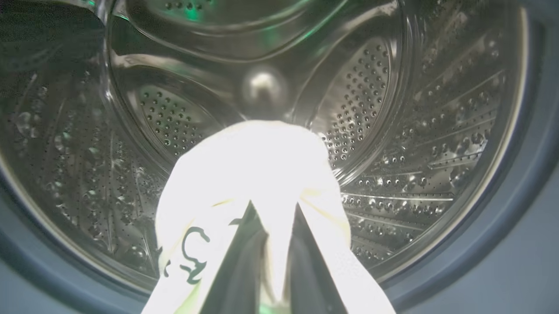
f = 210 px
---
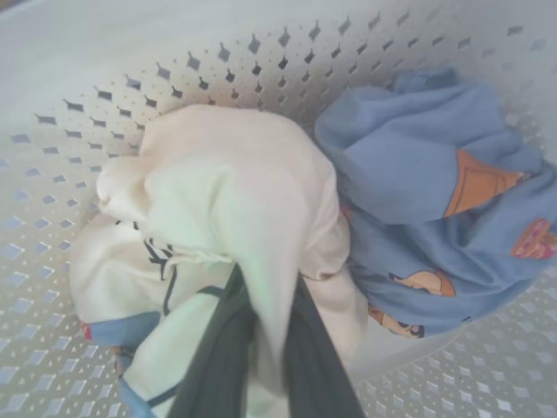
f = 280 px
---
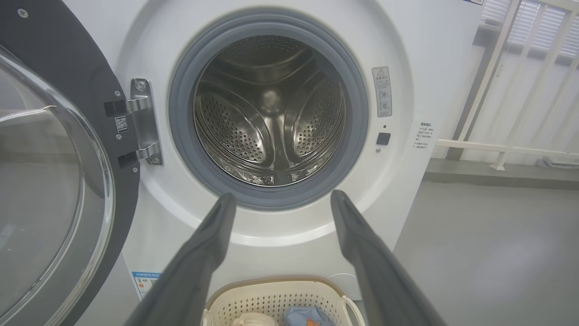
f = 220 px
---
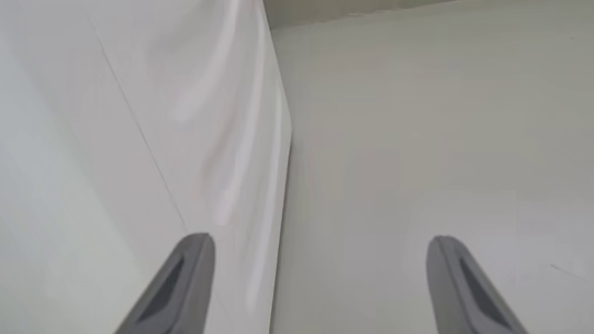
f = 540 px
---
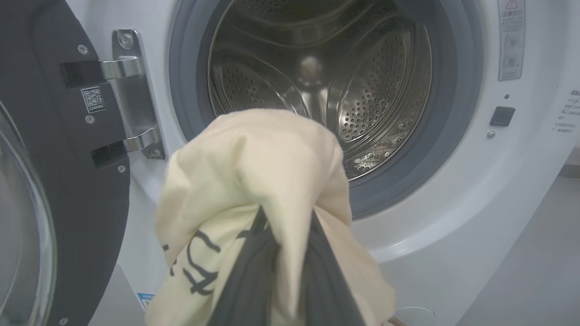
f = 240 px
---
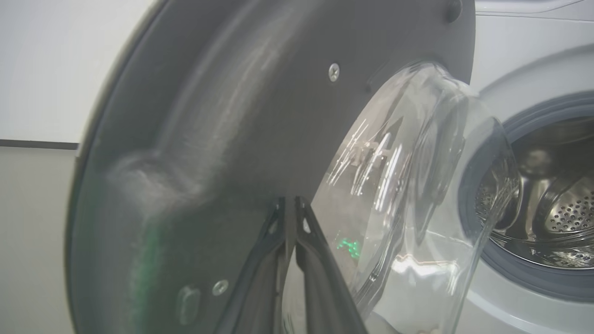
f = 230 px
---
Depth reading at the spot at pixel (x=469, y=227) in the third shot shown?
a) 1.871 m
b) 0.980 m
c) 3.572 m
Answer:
b
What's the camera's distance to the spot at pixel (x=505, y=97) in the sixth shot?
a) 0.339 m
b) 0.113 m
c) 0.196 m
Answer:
a
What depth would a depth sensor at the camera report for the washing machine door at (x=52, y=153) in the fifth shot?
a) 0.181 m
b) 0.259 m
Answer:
a
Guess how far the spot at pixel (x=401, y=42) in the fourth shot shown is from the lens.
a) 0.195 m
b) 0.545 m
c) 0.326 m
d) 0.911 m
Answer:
d
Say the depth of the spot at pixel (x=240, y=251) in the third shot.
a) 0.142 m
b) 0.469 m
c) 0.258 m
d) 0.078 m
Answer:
b
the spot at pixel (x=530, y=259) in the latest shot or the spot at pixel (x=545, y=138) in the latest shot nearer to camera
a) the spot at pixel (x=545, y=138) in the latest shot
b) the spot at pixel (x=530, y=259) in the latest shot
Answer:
a
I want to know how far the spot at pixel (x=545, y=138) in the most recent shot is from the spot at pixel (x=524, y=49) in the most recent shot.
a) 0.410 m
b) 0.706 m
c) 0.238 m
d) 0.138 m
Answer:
d
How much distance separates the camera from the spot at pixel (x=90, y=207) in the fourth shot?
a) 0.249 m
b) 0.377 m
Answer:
a
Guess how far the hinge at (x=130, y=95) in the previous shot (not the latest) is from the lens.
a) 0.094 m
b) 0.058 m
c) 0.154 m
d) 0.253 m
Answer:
d
